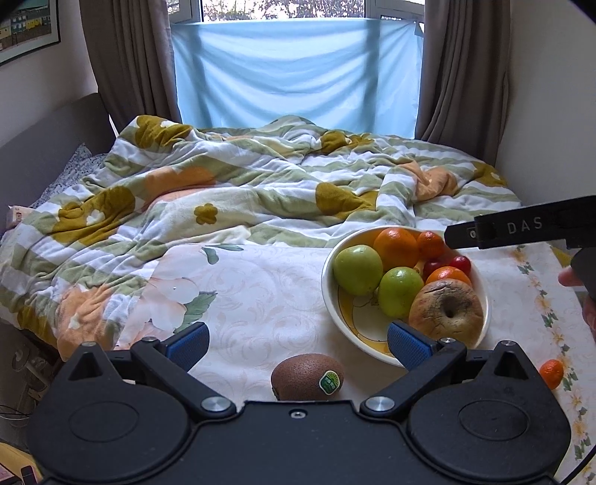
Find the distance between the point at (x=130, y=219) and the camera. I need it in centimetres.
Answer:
77.5 cm
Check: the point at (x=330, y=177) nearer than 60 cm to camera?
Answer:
nope
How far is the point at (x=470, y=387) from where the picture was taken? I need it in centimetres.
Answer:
6.1 cm
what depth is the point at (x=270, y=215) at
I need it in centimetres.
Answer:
72.6 cm
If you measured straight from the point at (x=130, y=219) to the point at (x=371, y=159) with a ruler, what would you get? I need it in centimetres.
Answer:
85.2 cm
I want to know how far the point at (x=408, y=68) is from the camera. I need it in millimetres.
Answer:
1102 mm
